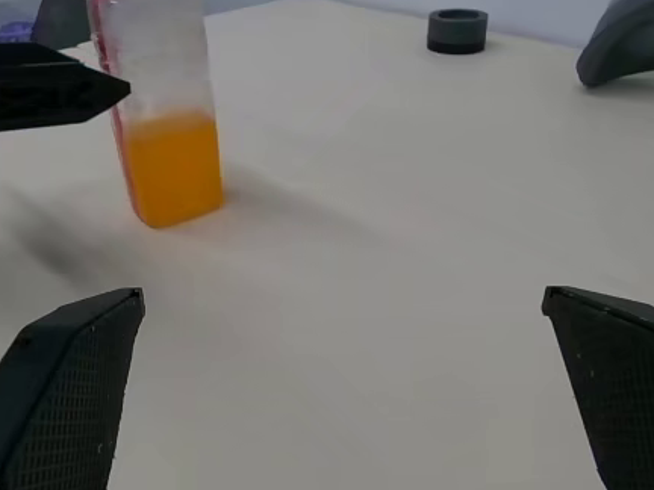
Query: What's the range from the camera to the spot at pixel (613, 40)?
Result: 0.51 metres from the camera.
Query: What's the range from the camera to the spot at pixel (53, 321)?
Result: 0.08 metres from the camera.
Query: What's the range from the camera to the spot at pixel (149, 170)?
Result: 0.34 metres from the camera.
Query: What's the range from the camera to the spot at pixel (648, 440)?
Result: 0.08 metres from the camera.
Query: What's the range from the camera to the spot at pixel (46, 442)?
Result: 0.06 metres from the camera.
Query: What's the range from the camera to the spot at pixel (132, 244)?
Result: 0.35 metres from the camera.
